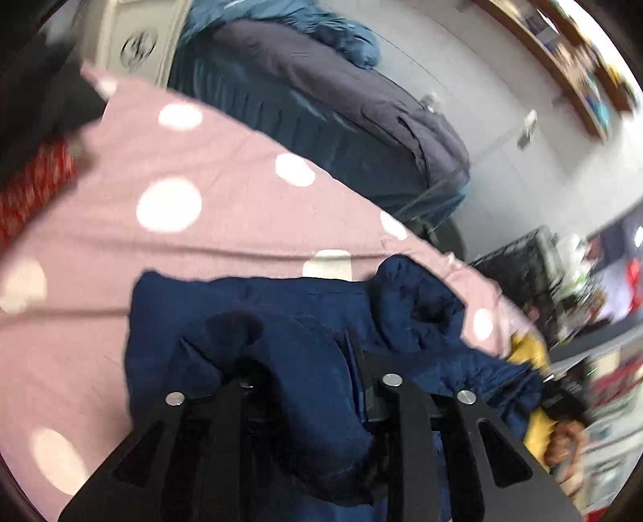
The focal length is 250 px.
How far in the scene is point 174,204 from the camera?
220mm

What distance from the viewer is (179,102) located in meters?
0.278

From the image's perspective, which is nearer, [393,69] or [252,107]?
[252,107]

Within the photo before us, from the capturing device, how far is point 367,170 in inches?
29.30

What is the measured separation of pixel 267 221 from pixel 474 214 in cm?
133.6

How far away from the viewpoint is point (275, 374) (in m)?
0.074

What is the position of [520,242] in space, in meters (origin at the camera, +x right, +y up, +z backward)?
(1.061, 0.143, -0.992)

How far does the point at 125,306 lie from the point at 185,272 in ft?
0.234

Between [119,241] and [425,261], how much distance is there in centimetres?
46.9

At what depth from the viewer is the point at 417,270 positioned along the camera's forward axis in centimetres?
32.4

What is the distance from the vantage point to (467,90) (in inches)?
33.45

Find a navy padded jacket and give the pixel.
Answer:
(402,297)

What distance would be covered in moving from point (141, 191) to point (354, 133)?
0.658 metres

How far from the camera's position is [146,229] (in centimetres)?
19.3

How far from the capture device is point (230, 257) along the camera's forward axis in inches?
9.90

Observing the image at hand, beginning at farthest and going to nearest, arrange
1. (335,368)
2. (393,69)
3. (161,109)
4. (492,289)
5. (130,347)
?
1. (393,69)
2. (492,289)
3. (161,109)
4. (130,347)
5. (335,368)

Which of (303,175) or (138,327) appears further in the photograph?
(303,175)

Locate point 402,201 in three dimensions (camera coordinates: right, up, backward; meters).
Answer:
(0.268, 0.224, -0.756)
